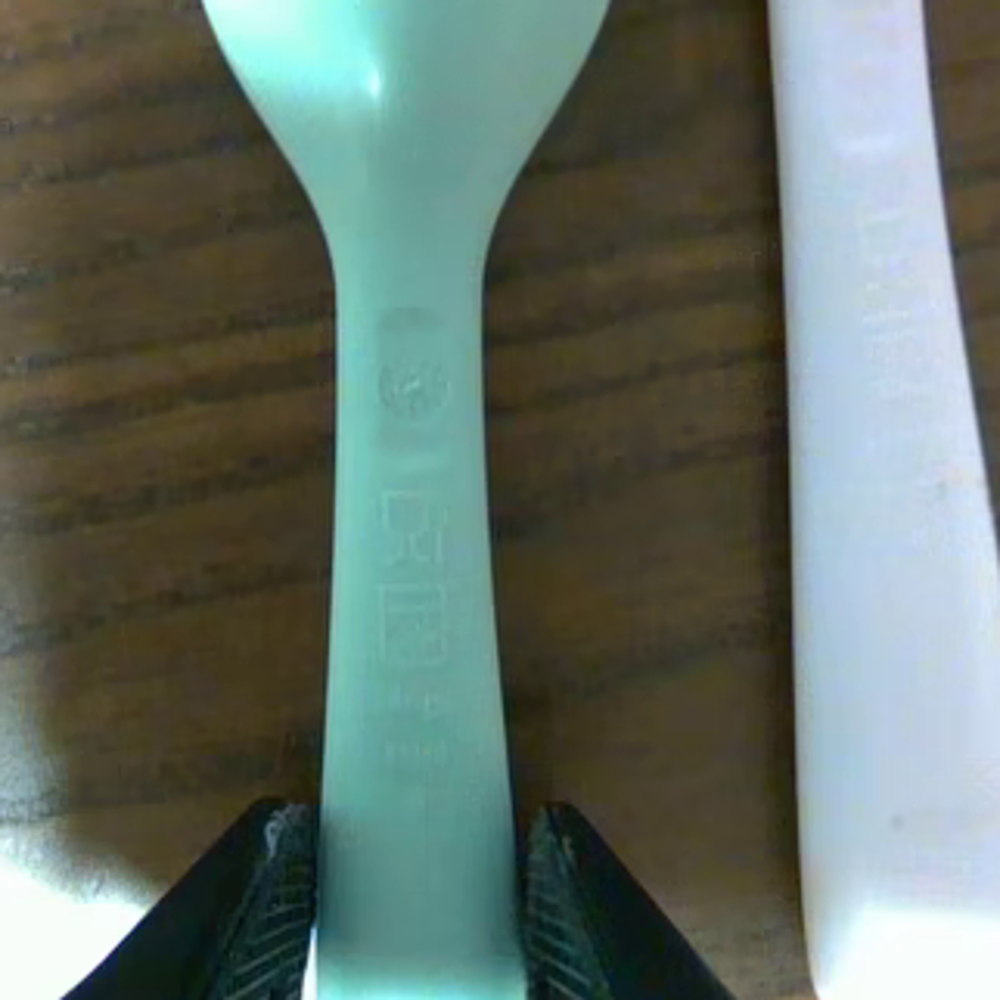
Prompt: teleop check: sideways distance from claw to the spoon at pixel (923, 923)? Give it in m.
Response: right by 0.048

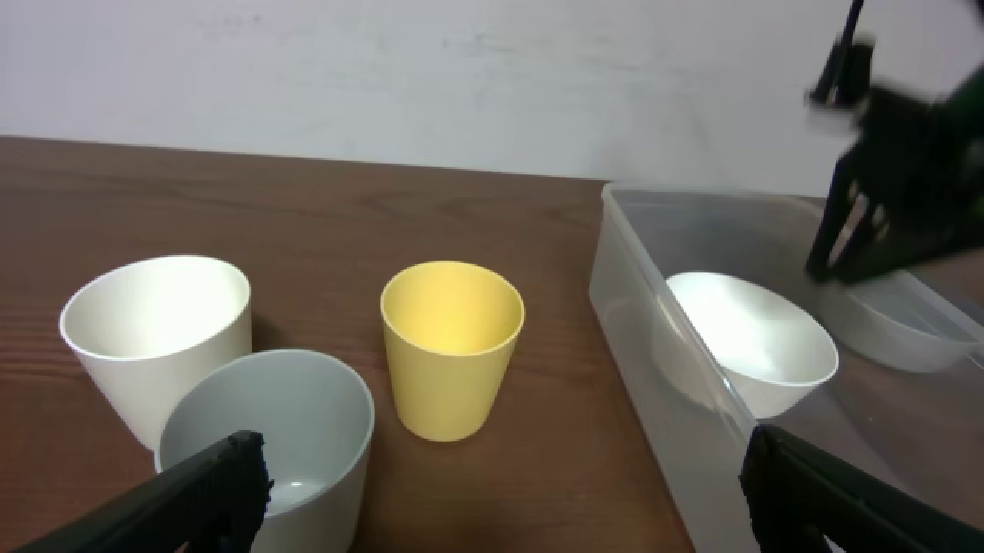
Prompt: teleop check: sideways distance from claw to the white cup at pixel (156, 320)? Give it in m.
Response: left by 0.182

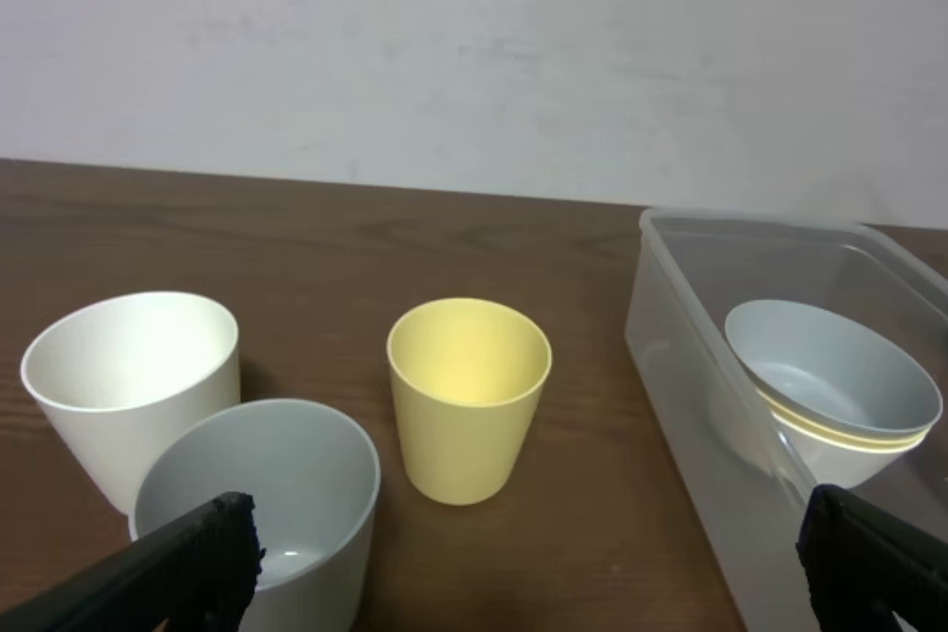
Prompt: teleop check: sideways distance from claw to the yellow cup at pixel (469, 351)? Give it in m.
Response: left by 0.026

